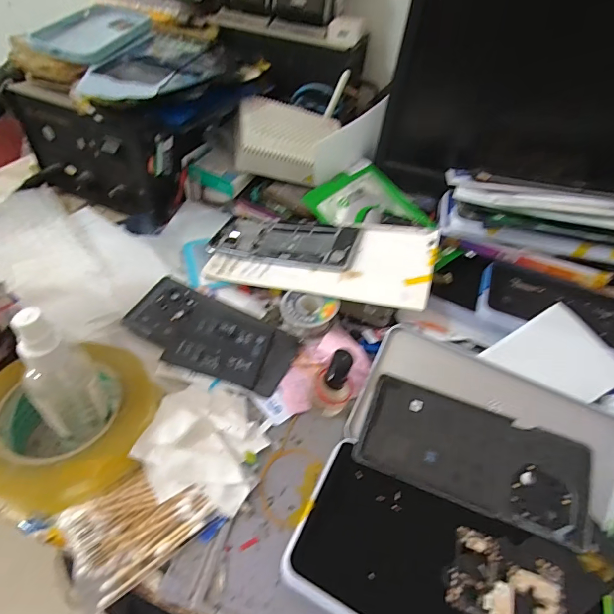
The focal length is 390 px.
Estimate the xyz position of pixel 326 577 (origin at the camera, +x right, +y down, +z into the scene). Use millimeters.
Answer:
(12, 165, 240)

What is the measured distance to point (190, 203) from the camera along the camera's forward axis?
0.513 meters

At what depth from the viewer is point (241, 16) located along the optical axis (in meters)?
0.580

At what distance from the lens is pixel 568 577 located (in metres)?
0.248

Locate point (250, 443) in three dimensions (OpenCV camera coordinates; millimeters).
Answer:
(-45, 108, 312)

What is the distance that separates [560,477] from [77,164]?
59.7 centimetres

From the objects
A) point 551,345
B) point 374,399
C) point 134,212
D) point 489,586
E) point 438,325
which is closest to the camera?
point 489,586

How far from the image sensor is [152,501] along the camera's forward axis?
0.269 m

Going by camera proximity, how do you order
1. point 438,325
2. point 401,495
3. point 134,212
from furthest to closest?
point 134,212 > point 438,325 > point 401,495

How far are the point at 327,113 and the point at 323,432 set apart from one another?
43.8 centimetres

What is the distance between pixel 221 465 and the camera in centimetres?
28.6

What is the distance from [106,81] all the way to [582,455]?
0.559 m

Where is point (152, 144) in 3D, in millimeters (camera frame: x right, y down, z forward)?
(-168, -177, 430)

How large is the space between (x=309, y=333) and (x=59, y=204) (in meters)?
0.329

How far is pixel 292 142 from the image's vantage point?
496 millimetres

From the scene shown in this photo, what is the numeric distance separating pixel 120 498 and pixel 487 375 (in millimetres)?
284

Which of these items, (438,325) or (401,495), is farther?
(438,325)

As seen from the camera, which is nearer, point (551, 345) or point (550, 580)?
point (550, 580)

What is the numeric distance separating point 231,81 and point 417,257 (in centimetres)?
31.4

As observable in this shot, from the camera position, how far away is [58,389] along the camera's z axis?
10.50 inches

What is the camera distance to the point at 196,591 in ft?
0.821

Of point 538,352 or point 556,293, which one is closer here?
point 538,352

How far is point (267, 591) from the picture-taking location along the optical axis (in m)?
0.252
